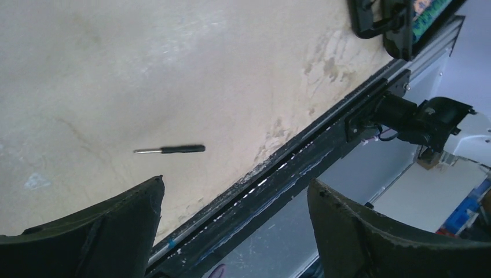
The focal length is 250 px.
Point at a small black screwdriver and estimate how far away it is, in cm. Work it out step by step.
Position in the image: (190, 147)
Opposite edges: (133, 151), (205, 148)
Size in pixels = √((205 − 133)² + (151 − 148)²) = 72 px
Actual size ≈ 8.0 cm
Depth = focal length × actual size / size in pixels = 250 × 8.0 / 72 = 27.8 cm
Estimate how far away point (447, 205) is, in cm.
238.2
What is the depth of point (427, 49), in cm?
54.5
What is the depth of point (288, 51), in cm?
31.1
